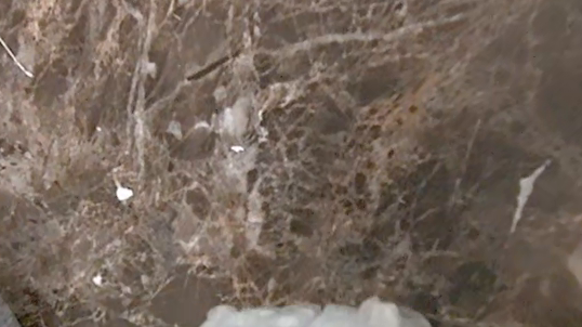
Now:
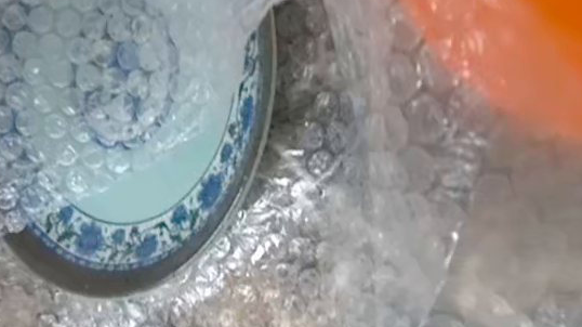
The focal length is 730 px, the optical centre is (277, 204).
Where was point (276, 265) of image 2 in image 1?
out of view
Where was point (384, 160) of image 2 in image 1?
out of view
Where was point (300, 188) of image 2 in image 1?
out of view
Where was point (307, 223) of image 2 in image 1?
out of view
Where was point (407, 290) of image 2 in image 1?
out of view
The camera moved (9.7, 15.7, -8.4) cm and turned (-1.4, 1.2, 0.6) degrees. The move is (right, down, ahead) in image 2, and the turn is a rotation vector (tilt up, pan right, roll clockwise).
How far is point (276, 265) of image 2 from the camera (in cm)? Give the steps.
In image 1: out of view, so can't triangulate
Estimated depth ≈ 24.8 cm
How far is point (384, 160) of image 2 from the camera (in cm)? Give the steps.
In image 1: out of view, so can't triangulate
Estimated depth ≈ 22.7 cm
